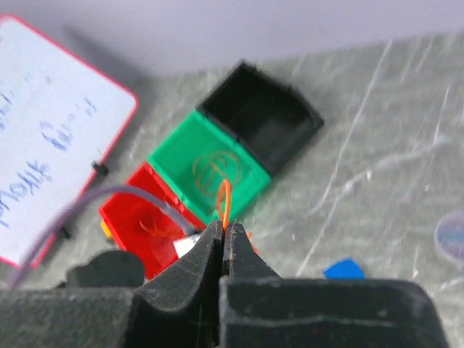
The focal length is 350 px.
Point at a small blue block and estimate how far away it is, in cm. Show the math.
Pixel: (346, 269)
Edge pixels: (326, 269), (361, 269)
Size in the image = 361 - 326 = 35 px
True size ~ 4.4 cm
Distance from the camera = focal length * true size / size in the image = 350 * 4.4 / 35 = 44.0 cm
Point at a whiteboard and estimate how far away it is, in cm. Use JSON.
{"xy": [27, 118], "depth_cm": 67.9}
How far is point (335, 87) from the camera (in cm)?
59.6
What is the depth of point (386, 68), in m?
0.570
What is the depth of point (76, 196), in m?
0.711
